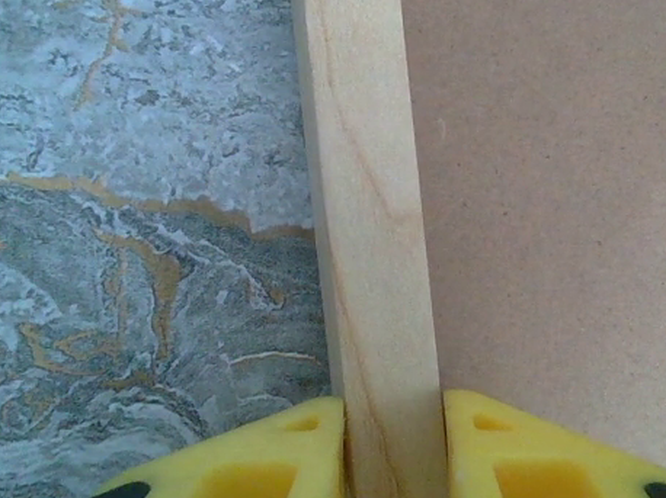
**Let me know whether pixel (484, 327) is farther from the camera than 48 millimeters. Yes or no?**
yes

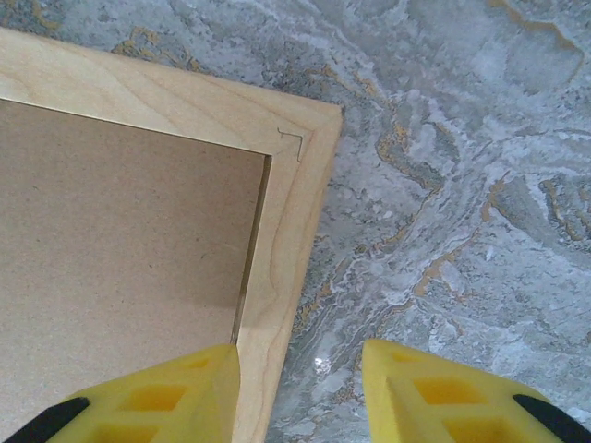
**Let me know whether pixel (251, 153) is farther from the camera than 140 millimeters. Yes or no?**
no

